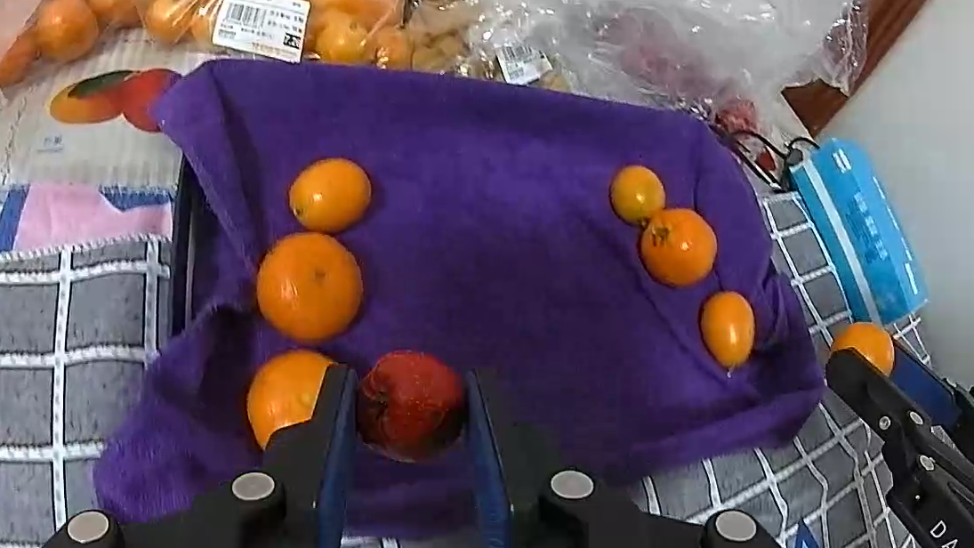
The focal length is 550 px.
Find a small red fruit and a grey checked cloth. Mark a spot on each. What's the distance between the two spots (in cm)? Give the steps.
Small red fruit: at (410, 398), depth ~ 10.7 cm
Grey checked cloth: at (50, 350), depth ~ 18.5 cm
Offset in the image plane ~ 14.6 cm
Depth offset = 18.5 - 10.7 = 7.8 cm
Total distance = sqrt(offset in the image plane**2 + depth offset**2) = sqrt(14.6**2 + 7.8**2) = 16.6 cm
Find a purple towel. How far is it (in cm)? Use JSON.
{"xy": [495, 253], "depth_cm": 26.7}
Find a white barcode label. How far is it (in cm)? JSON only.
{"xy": [252, 20], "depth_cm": 28.3}
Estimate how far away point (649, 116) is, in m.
0.323
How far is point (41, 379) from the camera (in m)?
0.178
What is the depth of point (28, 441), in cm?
16.2
